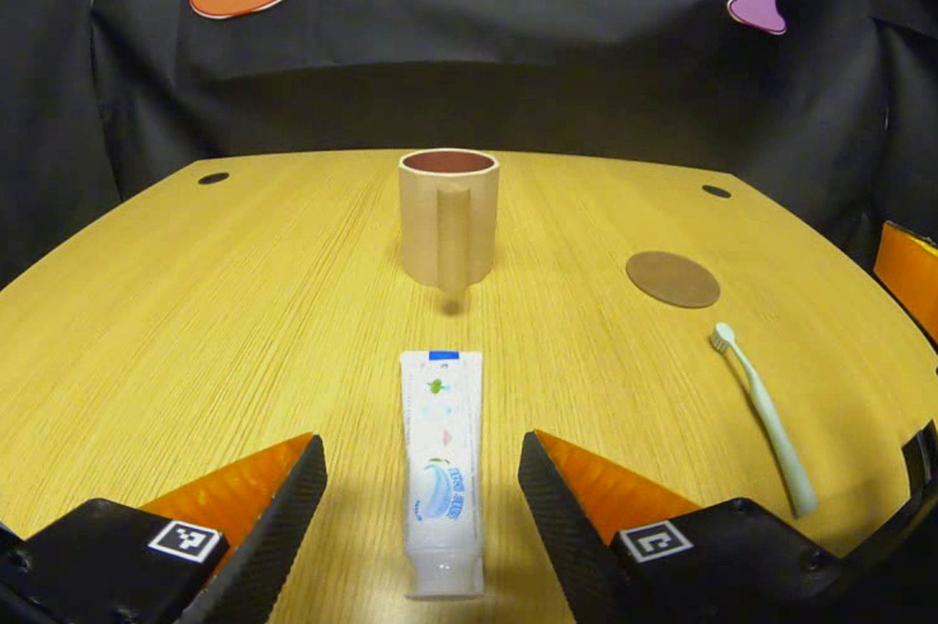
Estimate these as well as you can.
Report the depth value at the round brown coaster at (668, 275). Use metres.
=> It's roughly 0.322 m from the lens.
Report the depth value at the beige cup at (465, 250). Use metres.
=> It's roughly 0.267 m from the lens.
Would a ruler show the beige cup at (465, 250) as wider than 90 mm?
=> No
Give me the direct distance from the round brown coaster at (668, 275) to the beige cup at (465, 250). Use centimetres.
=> It comes to 20.0 cm.
